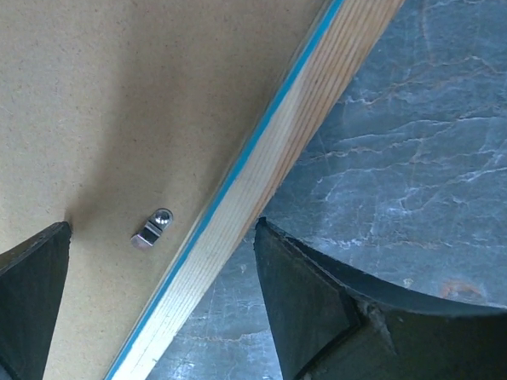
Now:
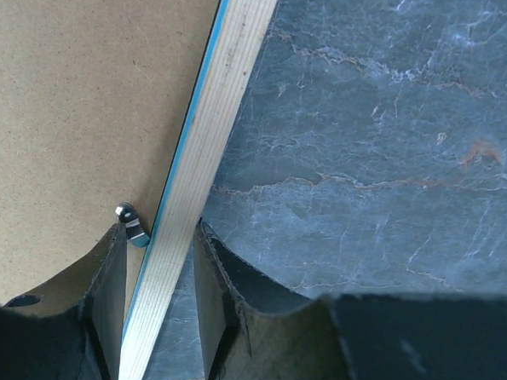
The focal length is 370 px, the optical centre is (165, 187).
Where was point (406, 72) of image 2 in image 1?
[353, 241]
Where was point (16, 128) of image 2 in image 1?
hidden
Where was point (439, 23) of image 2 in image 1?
[369, 203]
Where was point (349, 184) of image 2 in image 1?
hidden
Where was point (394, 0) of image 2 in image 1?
[321, 194]
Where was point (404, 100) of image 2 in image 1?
[358, 260]
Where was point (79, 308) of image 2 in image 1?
on the gripper
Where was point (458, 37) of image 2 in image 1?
[392, 209]
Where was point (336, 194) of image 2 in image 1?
hidden
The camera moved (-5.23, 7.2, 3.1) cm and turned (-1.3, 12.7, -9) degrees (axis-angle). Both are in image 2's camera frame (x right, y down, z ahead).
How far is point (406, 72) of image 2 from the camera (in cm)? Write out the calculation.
Match in image 1: (353, 241)
Lens distortion: small
With the camera's turn undone = (353, 241) rotated by (1.3, -12.7, 9) degrees = (250, 249)
Shift in y = 249 − 72 = 177 px
Pixels from centre = 249 − 187 = 62 px
Depth = (focal length × move down − pixels from centre × move ahead) ÷ shift = (370 × 7.2 − 62 × 3.1) ÷ 177 = (2664 − 192.2) ÷ 177 = 2471.8 ÷ 177 = 14.0 cm
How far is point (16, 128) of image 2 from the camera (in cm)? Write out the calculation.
Match in image 1: hidden, so can't triangulate
Depth ≈ 13.3 cm
